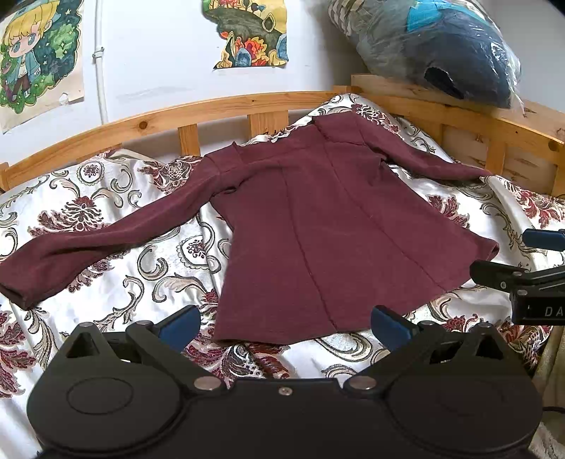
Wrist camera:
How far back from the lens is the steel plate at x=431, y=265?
not in this picture
Is a bed in the frame?
yes
